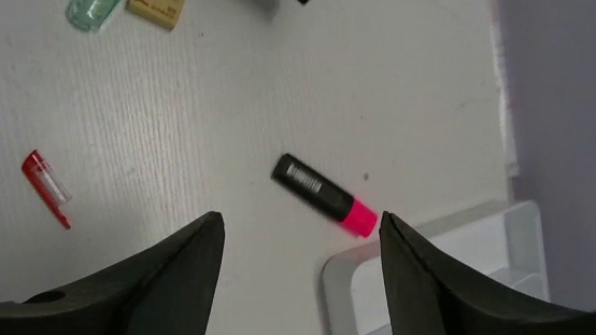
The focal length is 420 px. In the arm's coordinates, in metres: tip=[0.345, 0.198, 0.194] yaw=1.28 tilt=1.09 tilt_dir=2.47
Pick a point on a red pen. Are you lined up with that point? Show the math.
Red pen: pixel (37, 170)
Spot straight below the gripper: (163, 215)
Offset right in the image ≈ -0.076 m
Offset up in the image ≈ 0.027 m
Image right, in the arm's axes = (cos(yaw), sin(yaw)) = (cos(1.28), sin(1.28)) = (0.287, 0.958)
Image up, in the arm's axes = (-sin(yaw), cos(yaw)) = (-0.958, 0.287)
Move = offset right × image right + offset up × image up = -0.076 × (0.287, 0.958) + 0.027 × (-0.958, 0.287) = (-0.048, -0.065) m
New position = tip + move = (0.345, 0.198) + (-0.048, -0.065) = (0.297, 0.133) m
Length of the move = √((-0.048)² + (-0.065)²) = 0.081 m
Lined up (within 0.02 m)? 0.081 ≥ 0.02, so no
